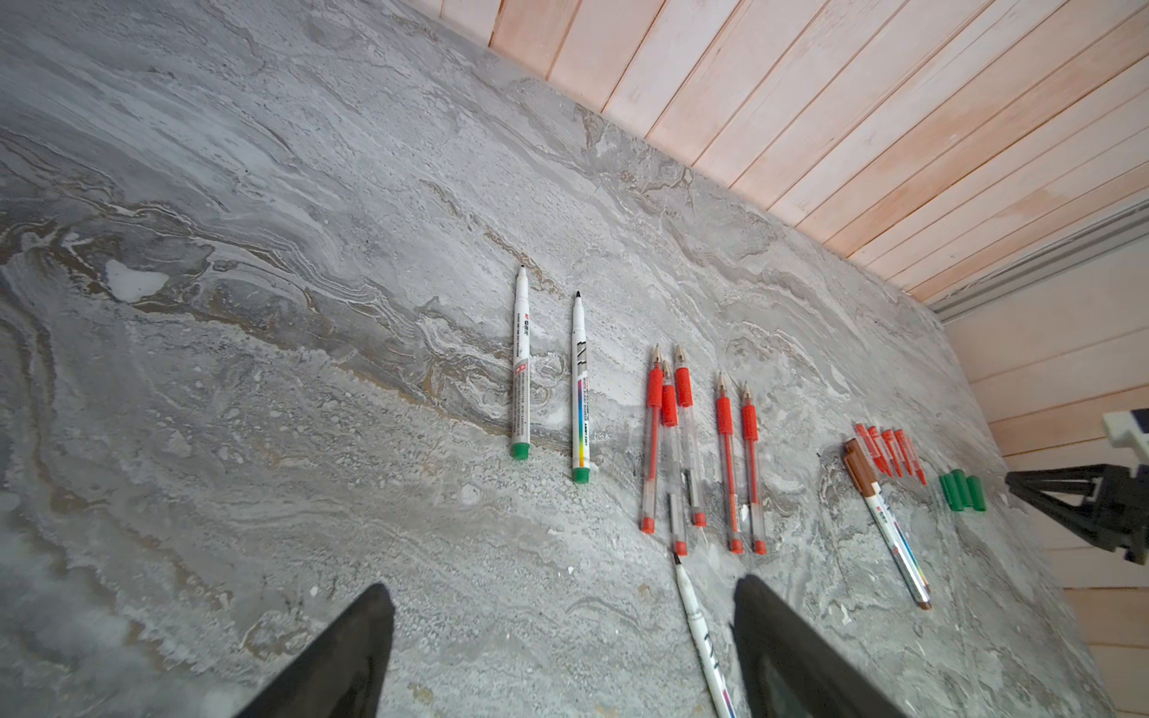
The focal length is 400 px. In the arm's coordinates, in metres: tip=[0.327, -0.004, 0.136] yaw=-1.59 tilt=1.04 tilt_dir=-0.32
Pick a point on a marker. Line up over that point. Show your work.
Marker: pixel (580, 425)
Spot straight below the gripper: (440, 606)
Gap right in the picture: about 0.072 m
Gap up in the picture: about 0.094 m
Picture right, in the arm's axes = (cos(yaw), sin(yaw)) = (cos(-1.59), sin(-1.59)) = (-0.019, -1.000)
Picture up, in the arm's axes = (-sin(yaw), cos(yaw)) = (1.000, -0.019)
Move = gap right * picture right + gap up * picture up = 0.072 * (-0.019, -1.000) + 0.094 * (1.000, -0.019) = (0.093, -0.074) m
Target = tip + move = (0.327, -0.004) + (0.093, -0.074) = (0.420, -0.078) m
Length of the move = sqrt(0.093^2 + (-0.074)^2) = 0.119 m
Lined up already (within 0.02 m)? 0.119 >= 0.02, so no
